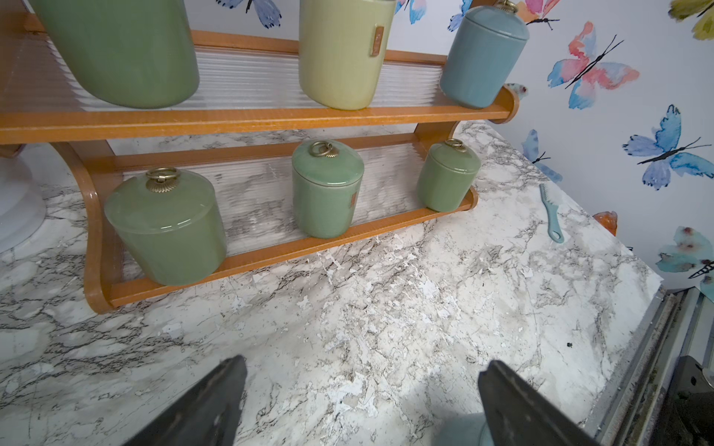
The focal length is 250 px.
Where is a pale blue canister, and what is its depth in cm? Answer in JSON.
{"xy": [492, 34], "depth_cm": 25.8}
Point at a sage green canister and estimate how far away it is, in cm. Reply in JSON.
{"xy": [162, 212], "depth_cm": 19.3}
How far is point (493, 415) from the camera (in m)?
0.085
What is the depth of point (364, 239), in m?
0.360
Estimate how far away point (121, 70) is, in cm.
15.4
